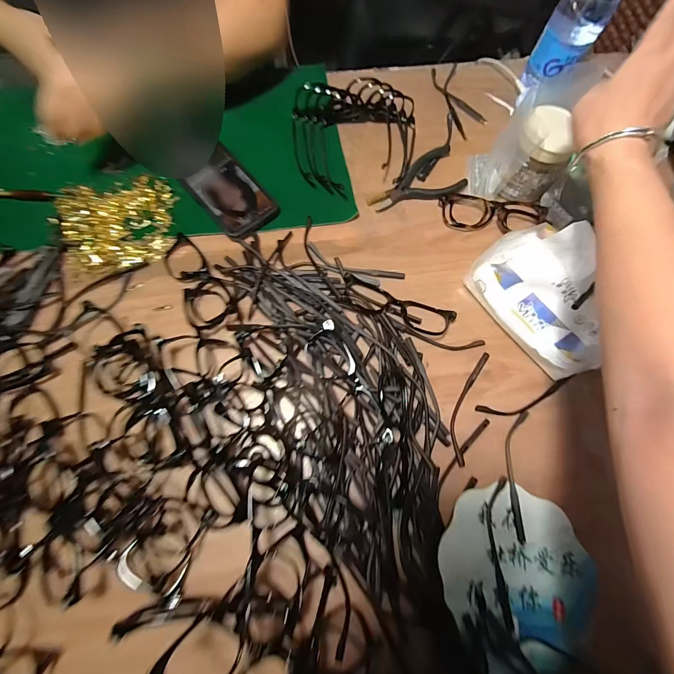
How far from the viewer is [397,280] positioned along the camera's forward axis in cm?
41.4

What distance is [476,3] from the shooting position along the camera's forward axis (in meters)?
1.001

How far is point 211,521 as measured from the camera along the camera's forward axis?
12.43 inches

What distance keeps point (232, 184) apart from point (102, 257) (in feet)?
0.607

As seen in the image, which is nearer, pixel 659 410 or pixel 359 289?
pixel 659 410

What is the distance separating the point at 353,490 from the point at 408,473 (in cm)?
5.9

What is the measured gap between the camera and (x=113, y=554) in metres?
0.297

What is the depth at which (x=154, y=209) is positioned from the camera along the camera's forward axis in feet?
1.410

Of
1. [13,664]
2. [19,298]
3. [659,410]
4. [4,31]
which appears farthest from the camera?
[4,31]

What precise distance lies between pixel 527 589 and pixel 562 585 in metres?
0.035

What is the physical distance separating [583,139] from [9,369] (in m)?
0.610

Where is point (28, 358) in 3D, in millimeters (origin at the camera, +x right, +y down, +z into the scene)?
(-337, 24, 354)

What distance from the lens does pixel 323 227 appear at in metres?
0.436

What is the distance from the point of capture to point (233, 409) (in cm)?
36.3

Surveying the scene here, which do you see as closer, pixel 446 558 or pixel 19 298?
pixel 446 558

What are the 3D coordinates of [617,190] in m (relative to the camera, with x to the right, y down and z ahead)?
(0.213, -0.111, 0.246)

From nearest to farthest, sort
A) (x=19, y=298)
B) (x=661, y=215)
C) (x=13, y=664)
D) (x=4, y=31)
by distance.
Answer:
(x=661, y=215) < (x=13, y=664) < (x=19, y=298) < (x=4, y=31)

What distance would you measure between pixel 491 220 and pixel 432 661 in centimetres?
48.9

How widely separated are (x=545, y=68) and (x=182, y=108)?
0.553 meters

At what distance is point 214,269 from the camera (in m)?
0.407

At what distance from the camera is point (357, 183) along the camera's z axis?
46.0cm

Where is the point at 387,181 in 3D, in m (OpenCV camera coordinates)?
(0.073, -0.223, 0.466)

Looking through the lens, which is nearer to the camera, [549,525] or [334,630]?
[334,630]
